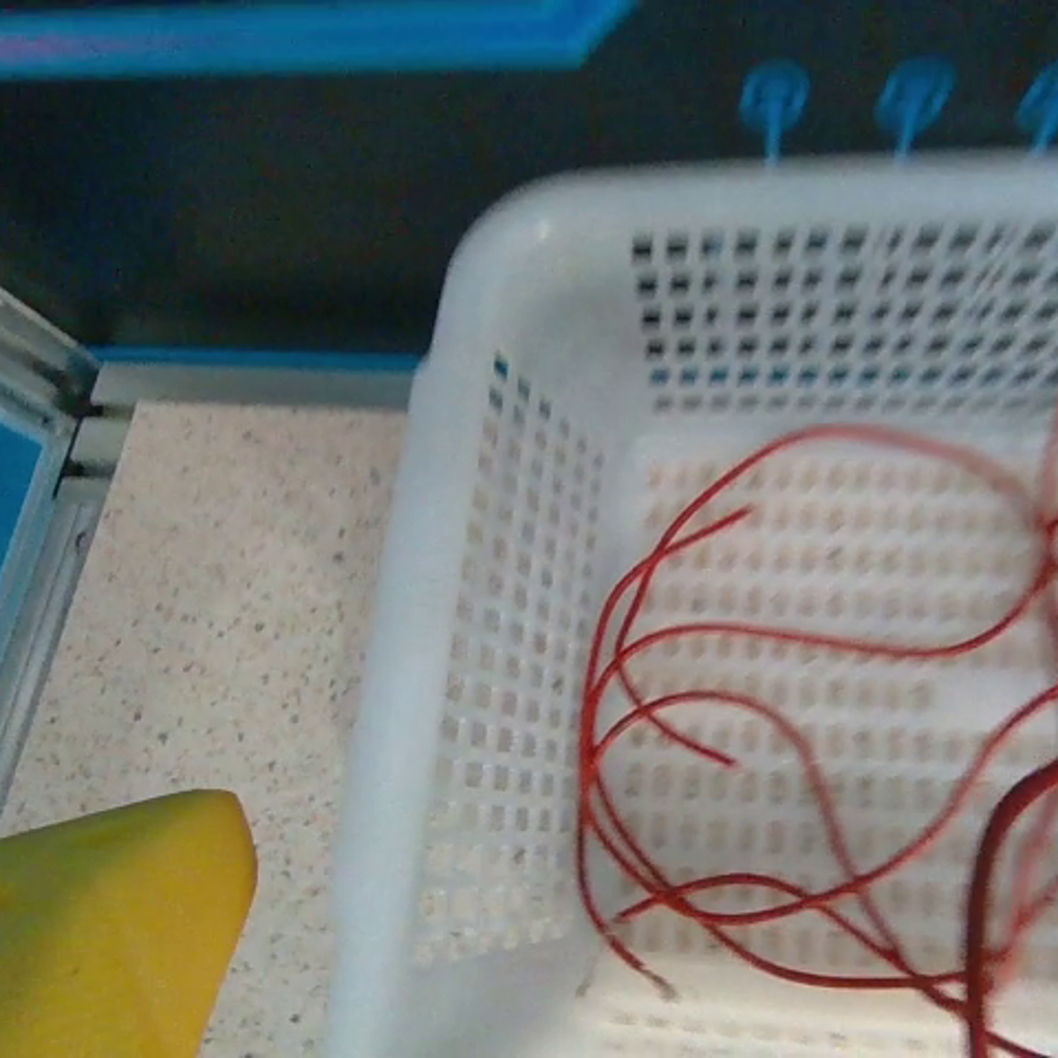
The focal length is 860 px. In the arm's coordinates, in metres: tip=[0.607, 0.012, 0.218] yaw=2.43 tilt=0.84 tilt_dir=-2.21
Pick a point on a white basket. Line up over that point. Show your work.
White basket: pixel (642, 325)
Where the gripper would land: (727, 851)
Offset right in the image ≈ -0.021 m
Offset up in the image ≈ 0.156 m
Image right, in the arm's axes = (cos(yaw), sin(yaw)) = (cos(2.43), sin(2.43)) = (-0.757, 0.653)
Image up, in the arm's axes = (-sin(yaw), cos(yaw)) = (-0.653, -0.757)
Move = offset right × image right + offset up × image up = -0.021 × (-0.757, 0.653) + 0.156 × (-0.653, -0.757) = (-0.086, -0.132) m
Target = tip + move = (0.607, 0.012) + (-0.086, -0.132) = (0.521, -0.120) m
Length of the move = √((-0.086)² + (-0.132)²) = 0.158 m
Lined up to begin with (within 0.02 m)? 0.158 ≥ 0.02, so no
